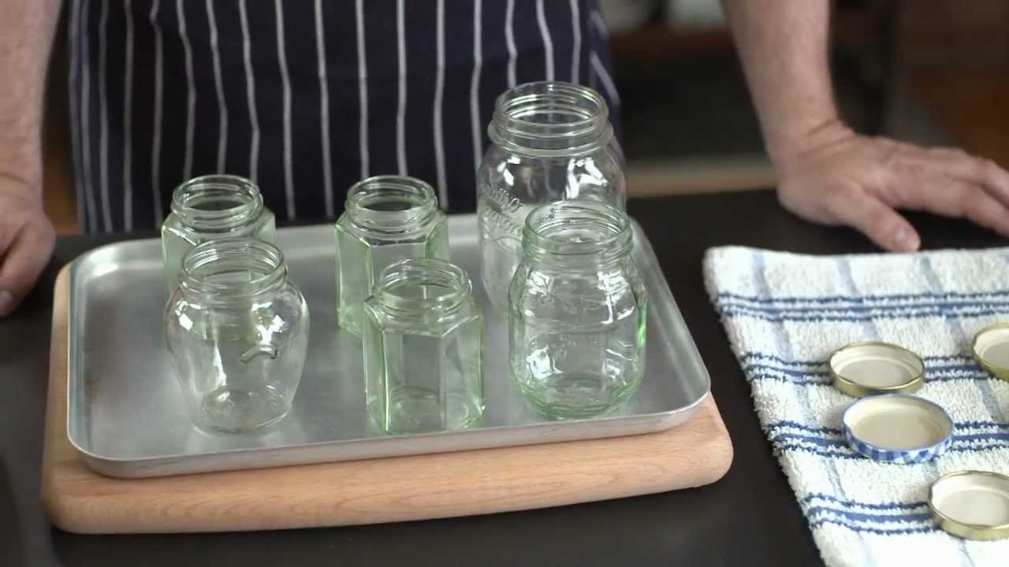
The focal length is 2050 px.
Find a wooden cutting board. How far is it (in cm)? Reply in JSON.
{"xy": [366, 480], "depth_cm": 122.1}
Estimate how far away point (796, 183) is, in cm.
156.9
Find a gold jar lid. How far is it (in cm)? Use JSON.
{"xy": [876, 369], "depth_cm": 134.3}
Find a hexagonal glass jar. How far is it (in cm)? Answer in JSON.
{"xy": [422, 349], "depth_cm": 126.3}
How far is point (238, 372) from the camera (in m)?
1.30
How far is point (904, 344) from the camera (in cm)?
137.7
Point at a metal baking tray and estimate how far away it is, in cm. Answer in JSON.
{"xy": [329, 391], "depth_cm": 130.7}
